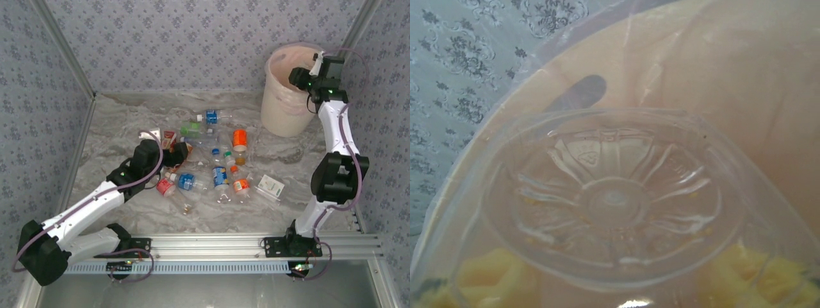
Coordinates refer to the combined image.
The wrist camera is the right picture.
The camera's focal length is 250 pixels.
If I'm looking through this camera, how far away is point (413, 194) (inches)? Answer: Around 19.9 in
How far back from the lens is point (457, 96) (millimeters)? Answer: Around 322 mm
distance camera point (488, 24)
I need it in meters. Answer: Around 0.255 m
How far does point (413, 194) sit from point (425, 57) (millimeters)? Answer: Around 357 mm
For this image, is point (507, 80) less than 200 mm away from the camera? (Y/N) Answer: N
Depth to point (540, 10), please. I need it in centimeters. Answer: Around 24.7 cm
